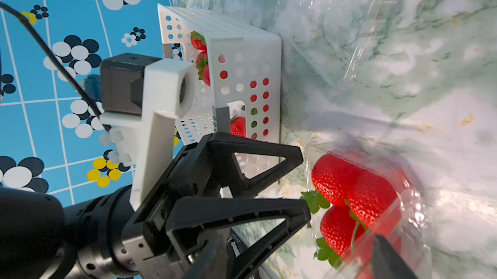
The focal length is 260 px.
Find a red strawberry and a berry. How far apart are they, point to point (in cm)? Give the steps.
Red strawberry: at (335, 173), depth ~ 21.1 cm
Berry: at (371, 198), depth ~ 18.0 cm
Difference in the image plane ~ 2.1 cm
Depth difference = 21.1 - 18.0 = 3.1 cm
Distance = sqrt(difference in the image plane**2 + depth difference**2) = sqrt(2.1**2 + 3.1**2) = 3.7 cm
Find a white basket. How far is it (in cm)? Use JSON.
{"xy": [243, 50], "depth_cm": 26.1}
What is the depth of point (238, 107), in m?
0.28
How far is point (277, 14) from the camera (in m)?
0.28
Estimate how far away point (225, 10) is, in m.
0.41
